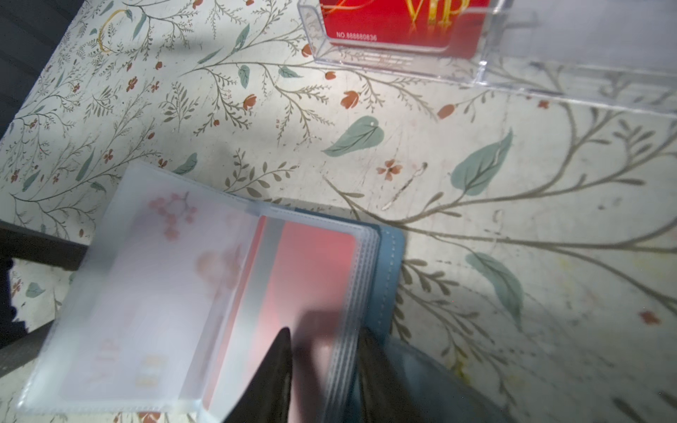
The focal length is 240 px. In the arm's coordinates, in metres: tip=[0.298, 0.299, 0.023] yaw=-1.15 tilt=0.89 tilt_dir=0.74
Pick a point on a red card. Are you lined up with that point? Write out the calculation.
Red card: at (315, 279)
Where the gripper would land if lowered straight down: (324, 342)
Offset right in the picture ≈ -0.004 m
Offset up in the picture ≈ 0.023 m
Picture right, in the arm's axes = (cos(yaw), sin(yaw)) = (cos(-1.15), sin(-1.15)) = (0.408, -0.913)
Picture up, in the arm's axes = (-sin(yaw), cos(yaw)) = (0.913, 0.408)
Move = offset right * picture right + offset up * picture up = -0.004 * (0.408, -0.913) + 0.023 * (0.913, 0.408) = (0.019, 0.013) m
Goal = tip + move = (0.298, 0.299) + (0.019, 0.013) = (0.317, 0.312) m
Length of the move = sqrt(0.019^2 + 0.013^2) = 0.023 m
Lined up (within 0.02 m)? 0.023 >= 0.02, so no
